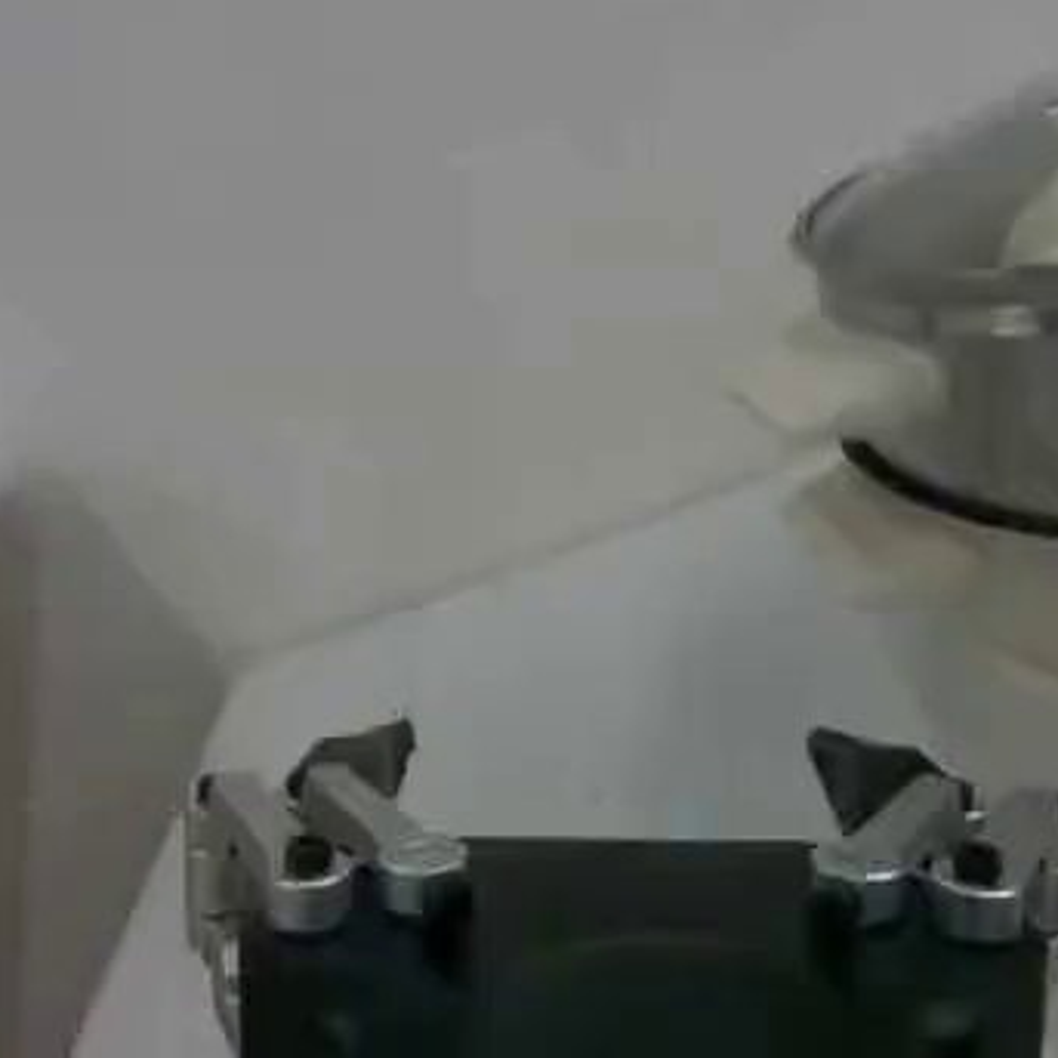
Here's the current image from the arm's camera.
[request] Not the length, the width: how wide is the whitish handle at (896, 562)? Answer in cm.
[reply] I'd estimate 3.3 cm.
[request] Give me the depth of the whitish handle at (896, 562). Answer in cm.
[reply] Around 31.1 cm.
